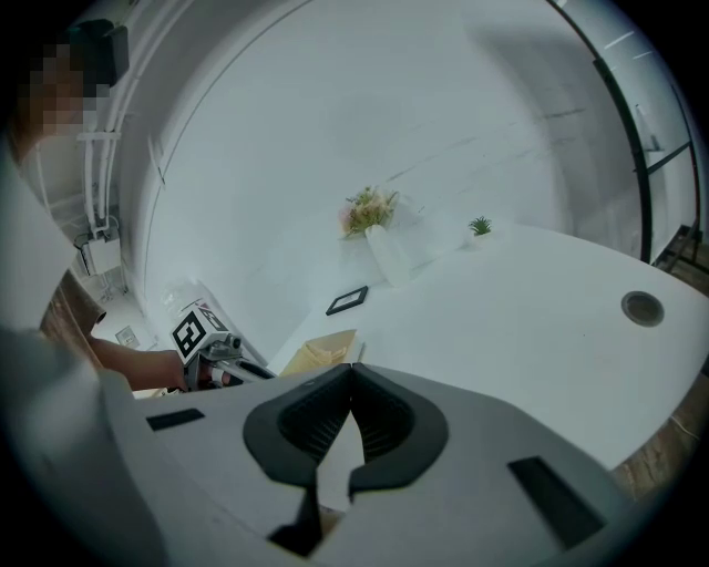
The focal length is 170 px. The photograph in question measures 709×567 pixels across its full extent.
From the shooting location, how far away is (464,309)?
277 mm

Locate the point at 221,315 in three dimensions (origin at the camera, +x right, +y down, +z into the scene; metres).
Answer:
(-0.938, 0.247, 0.989)

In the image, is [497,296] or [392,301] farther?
[392,301]

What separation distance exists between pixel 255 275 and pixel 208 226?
0.43 m

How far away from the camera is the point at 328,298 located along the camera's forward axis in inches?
28.55

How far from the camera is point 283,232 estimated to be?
2.154 ft

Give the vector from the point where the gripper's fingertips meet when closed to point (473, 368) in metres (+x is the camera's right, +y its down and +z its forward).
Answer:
(0.162, 0.061, 0.068)

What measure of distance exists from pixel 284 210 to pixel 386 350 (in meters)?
0.62

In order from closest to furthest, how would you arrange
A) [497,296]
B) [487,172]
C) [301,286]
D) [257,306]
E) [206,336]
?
[206,336] → [497,296] → [487,172] → [301,286] → [257,306]

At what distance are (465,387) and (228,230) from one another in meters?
1.04

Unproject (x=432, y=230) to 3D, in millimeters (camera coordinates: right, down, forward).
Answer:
(264, -166, 520)

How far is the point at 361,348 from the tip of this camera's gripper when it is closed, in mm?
250

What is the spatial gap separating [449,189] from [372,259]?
1.161ft

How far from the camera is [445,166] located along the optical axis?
0.43 m

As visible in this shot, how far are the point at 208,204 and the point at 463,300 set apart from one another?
1.19 meters

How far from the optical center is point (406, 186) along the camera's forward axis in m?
0.49

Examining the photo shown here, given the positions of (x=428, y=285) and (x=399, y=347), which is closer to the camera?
(x=399, y=347)

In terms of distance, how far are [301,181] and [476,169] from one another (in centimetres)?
60.7

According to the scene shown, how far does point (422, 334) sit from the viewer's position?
285 millimetres

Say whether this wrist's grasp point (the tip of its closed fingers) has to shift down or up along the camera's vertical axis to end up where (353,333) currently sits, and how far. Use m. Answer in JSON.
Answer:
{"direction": "down", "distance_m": 0.053}

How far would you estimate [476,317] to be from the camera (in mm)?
244

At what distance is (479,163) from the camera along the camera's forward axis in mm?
396

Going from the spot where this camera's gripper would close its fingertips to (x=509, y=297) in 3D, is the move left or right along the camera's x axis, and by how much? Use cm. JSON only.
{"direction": "right", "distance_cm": 28.0}

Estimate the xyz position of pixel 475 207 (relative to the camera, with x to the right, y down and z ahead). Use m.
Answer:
(0.401, -0.239, 0.454)

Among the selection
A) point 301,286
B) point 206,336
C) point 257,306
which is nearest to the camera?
point 206,336

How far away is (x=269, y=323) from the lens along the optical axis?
89.9 cm

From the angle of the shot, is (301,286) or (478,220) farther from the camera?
(301,286)
